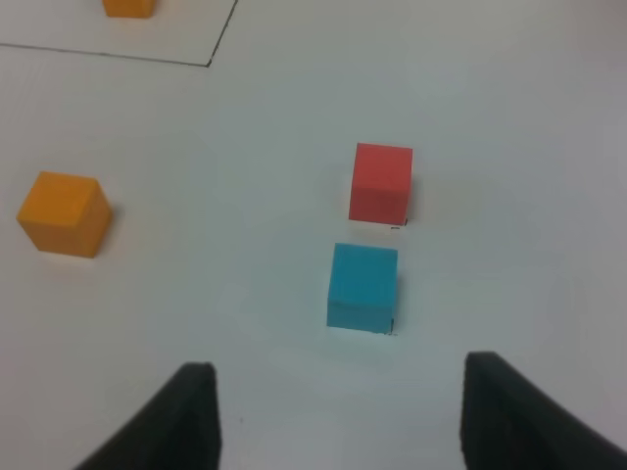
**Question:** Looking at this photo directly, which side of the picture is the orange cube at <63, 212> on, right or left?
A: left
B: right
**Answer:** A: left

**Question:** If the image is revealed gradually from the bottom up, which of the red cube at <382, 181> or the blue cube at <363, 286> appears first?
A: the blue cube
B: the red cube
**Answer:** A: the blue cube

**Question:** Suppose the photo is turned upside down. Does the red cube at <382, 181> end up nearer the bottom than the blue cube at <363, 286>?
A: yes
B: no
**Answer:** A: yes

